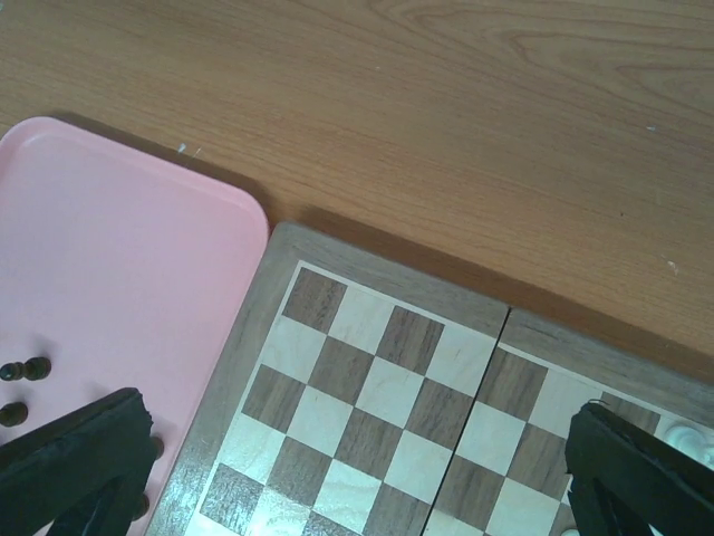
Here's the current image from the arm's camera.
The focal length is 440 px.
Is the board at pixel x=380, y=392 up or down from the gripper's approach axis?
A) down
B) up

A)

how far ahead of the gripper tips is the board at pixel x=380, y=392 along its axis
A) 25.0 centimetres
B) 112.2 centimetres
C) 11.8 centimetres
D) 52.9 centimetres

C)

